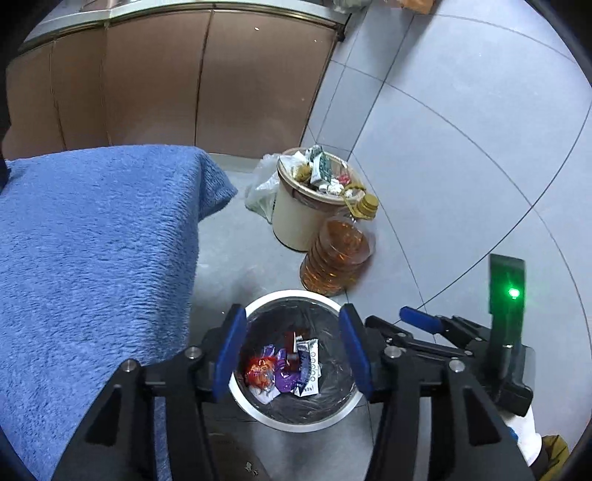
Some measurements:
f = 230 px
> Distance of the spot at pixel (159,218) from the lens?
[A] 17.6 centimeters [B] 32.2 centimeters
[A]
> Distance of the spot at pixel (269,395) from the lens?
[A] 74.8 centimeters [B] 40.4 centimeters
[B]
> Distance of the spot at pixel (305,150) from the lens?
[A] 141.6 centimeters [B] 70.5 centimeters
[B]
